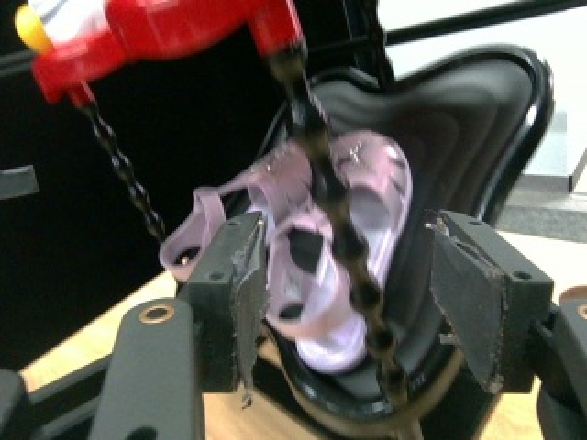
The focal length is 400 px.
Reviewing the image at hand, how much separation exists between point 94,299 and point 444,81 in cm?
110.9

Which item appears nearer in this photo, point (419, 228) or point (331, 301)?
point (331, 301)

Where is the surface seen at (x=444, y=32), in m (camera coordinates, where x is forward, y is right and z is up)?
(0.992, 0.387, 0.480)

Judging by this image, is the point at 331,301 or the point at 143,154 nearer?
the point at 331,301

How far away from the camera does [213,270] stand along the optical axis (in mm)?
75

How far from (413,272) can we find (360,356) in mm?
63

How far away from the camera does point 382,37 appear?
35.7 centimetres

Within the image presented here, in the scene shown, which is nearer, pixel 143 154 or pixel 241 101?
pixel 143 154

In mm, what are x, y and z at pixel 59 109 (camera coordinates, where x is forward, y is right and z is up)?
(1046, -594, 283)

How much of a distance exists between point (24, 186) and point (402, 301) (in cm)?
31.3

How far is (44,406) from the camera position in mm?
61

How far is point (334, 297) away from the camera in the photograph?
0.213 meters

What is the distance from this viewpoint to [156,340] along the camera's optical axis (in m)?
0.061

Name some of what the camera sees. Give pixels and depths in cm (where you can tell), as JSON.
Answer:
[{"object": "sandals", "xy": [323, 248]}, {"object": "twisted black post", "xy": [332, 209], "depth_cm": 15.7}]

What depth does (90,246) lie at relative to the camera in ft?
3.651

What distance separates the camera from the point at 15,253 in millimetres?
1018

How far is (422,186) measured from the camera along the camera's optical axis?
11.24 inches

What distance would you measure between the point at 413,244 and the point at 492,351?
0.649 ft
